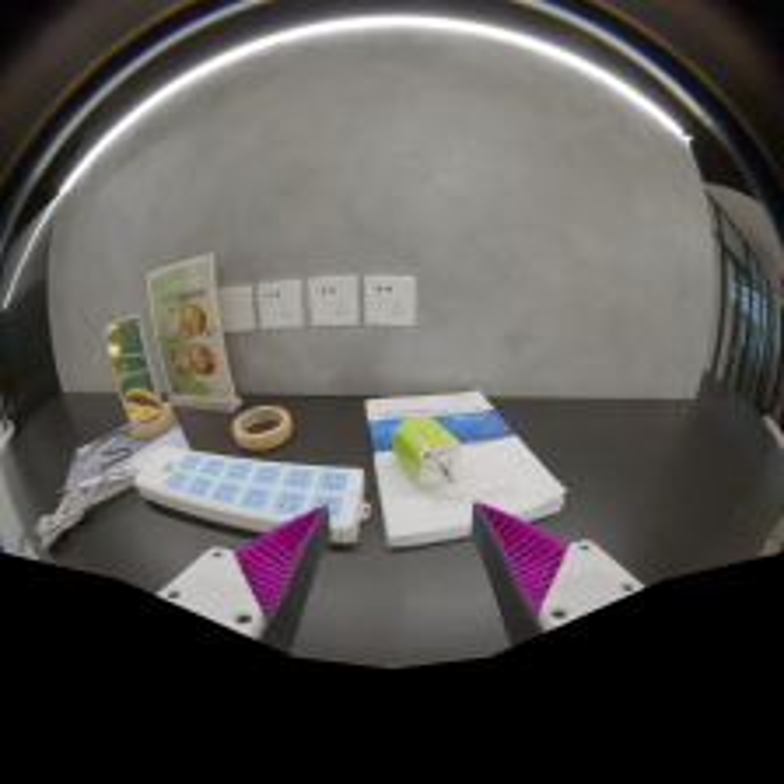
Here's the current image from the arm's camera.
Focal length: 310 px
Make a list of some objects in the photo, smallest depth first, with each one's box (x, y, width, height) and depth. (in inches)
white power strip: [136, 448, 235, 94], 12.1 in
green plug adapter: [392, 416, 66, 67], 12.9 in
white book: [364, 392, 203, 158], 14.2 in
beige tape roll: [231, 406, 63, 46], 17.3 in
white wall socket: [364, 276, 52, 50], 20.5 in
white wall socket: [308, 276, 52, 50], 20.6 in
white wall socket: [217, 287, 39, 45], 20.7 in
white wall socket: [259, 280, 45, 49], 20.8 in

